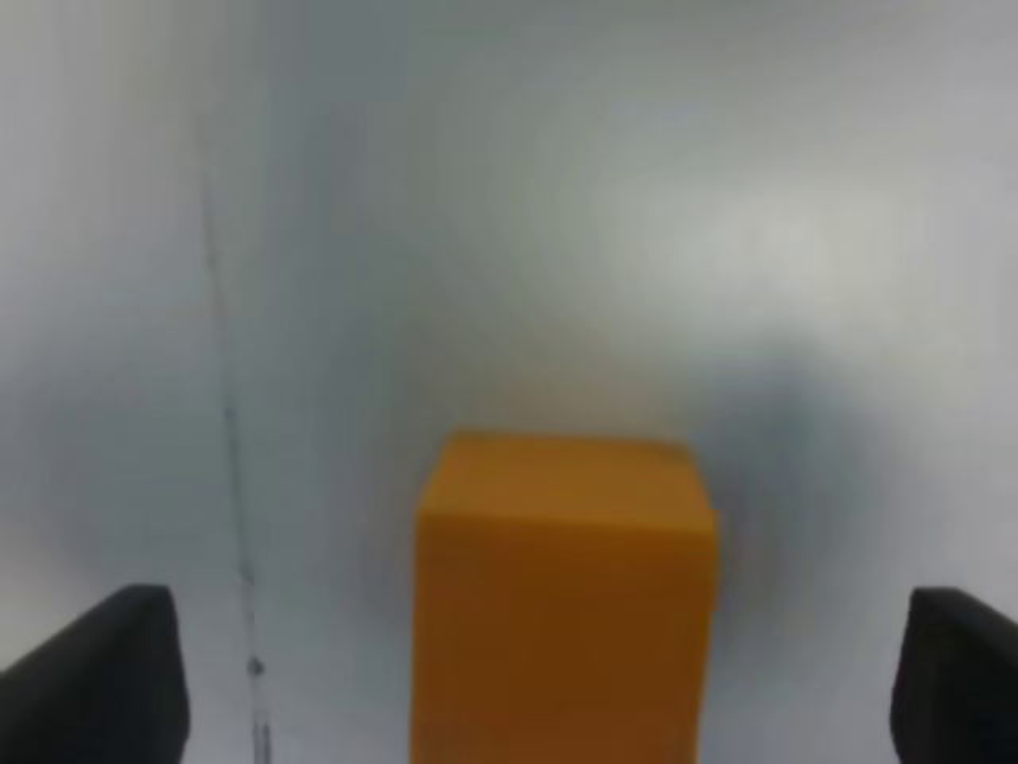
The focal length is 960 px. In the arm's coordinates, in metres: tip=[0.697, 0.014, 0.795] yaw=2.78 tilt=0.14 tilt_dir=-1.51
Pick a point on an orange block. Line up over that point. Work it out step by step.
Orange block: at (562, 589)
Where the gripper would land: (545, 600)
Offset right in the image ≈ 0.002 m
Offset up in the image ≈ 0.002 m
Image right, in the arm's axes = (cos(yaw), sin(yaw)) = (cos(2.78), sin(2.78)) = (-0.935, 0.354)
Image up, in the arm's axes = (-sin(yaw), cos(yaw)) = (-0.354, -0.935)
Move = offset right × image right + offset up × image up = 0.002 × (-0.935, 0.354) + 0.002 × (-0.354, -0.935) = (-0.003, -0.001) m
Target = tip + move = (0.697, 0.014) + (-0.003, -0.001) = (0.694, 0.013) m
Length of the move = √((-0.003)² + (-0.001)²) = 0.003 m
Lined up to begin with (within 0.02 m)? 0.003 < 0.02, so yes
